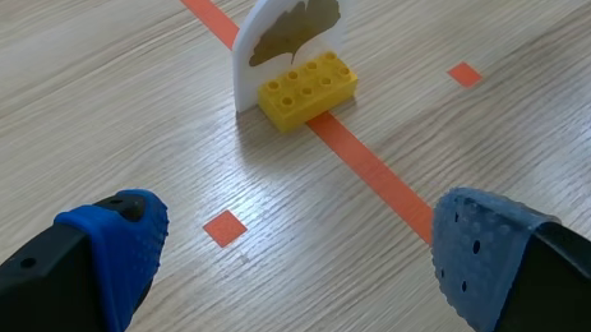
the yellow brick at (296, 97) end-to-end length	0.064 m
